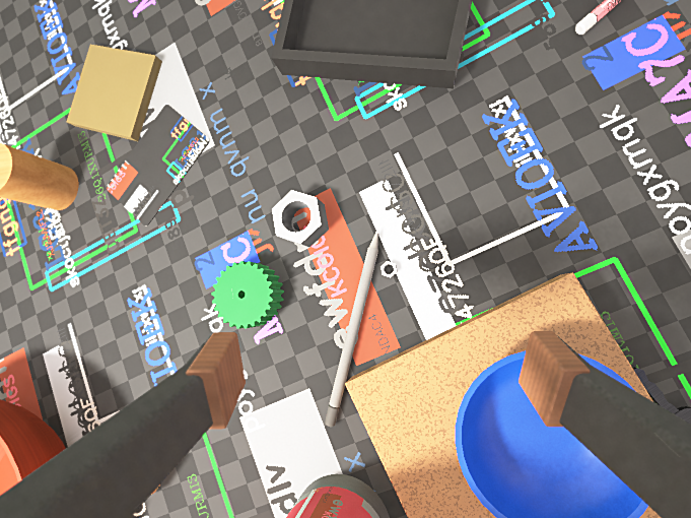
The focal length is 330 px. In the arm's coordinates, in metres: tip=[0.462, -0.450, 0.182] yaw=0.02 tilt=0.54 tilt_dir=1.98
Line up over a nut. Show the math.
Nut: at (384, 266)
Where the gripper would land: (403, 333)
Offset right in the picture ≈ -0.012 m
Offset up in the picture ≈ 0.043 m
Picture right, in the arm's axes = (cos(yaw), sin(yaw)) = (cos(0.02), sin(0.02)) = (1.000, 0.020)
Picture up, in the arm's axes = (-sin(yaw), cos(yaw)) = (-0.020, 1.000)
Move = offset right × picture right + offset up × picture up = -0.012 × (1.000, 0.020) + 0.043 × (-0.020, 1.000) = (-0.013, 0.043) m
Target = tip + move = (0.462, -0.450) + (-0.013, 0.043) = (0.449, -0.407) m
Distance to move = √((-0.013)² + 0.043²) = 0.045 m
Lined up already (within 0.02 m)? 0.045 ≥ 0.02, so no
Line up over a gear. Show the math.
Gear: at (248, 295)
Where the gripper would land: (403, 333)
Offset right in the picture ≈ -0.103 m
Offset up in the picture ≈ 0.025 m
Picture right, in the arm's axes = (cos(yaw), sin(yaw)) = (cos(0.02), sin(0.02)) = (1.000, 0.020)
Picture up, in the arm's axes = (-sin(yaw), cos(yaw)) = (-0.020, 1.000)
Move = offset right × picture right + offset up × picture up = -0.103 × (1.000, 0.020) + 0.025 × (-0.020, 1.000) = (-0.103, 0.023) m
Target = tip + move = (0.462, -0.450) + (-0.103, 0.023) = (0.359, -0.427) m
Distance to move = √((-0.103)² + 0.023²) = 0.106 m
Lined up already (within 0.02 m)? 0.106 ≥ 0.02, so no
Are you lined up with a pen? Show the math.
Pen: at (352, 332)
Where the gripper would land: (403, 333)
Offset right in the picture ≈ -0.033 m
Offset up in the picture ≈ 0.001 m
Picture right, in the arm's axes = (cos(yaw), sin(yaw)) = (cos(0.02), sin(0.02)) = (1.000, 0.020)
Picture up, in the arm's axes = (-sin(yaw), cos(yaw)) = (-0.020, 1.000)
Move = offset right × picture right + offset up × picture up = -0.033 × (1.000, 0.020) + 0.001 × (-0.020, 1.000) = (-0.033, 0.000) m
Target = tip + move = (0.462, -0.450) + (-0.033, 0.000) = (0.429, -0.450) m
Distance to move = √((-0.033)² + 0.000²) = 0.033 m
Lined up (within 0.02 m)? 0.033 ≥ 0.02, so no
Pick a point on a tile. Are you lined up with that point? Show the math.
Tile: at (115, 91)
Where the gripper would land: (403, 333)
Offset right in the picture ≈ -0.232 m
Offset up in the picture ≈ 0.190 m
Picture right, in the arm's axes = (cos(yaw), sin(yaw)) = (cos(0.02), sin(0.02)) = (1.000, 0.020)
Picture up, in the arm's axes = (-sin(yaw), cos(yaw)) = (-0.020, 1.000)
Move = offset right × picture right + offset up × picture up = -0.232 × (1.000, 0.020) + 0.190 × (-0.020, 1.000) = (-0.236, 0.185) m
Target = tip + move = (0.462, -0.450) + (-0.236, 0.185) = (0.226, -0.265) m
Distance to move = √((-0.236)² + 0.185²) = 0.300 m
Lined up (within 0.02 m)? 0.300 ≥ 0.02, so no
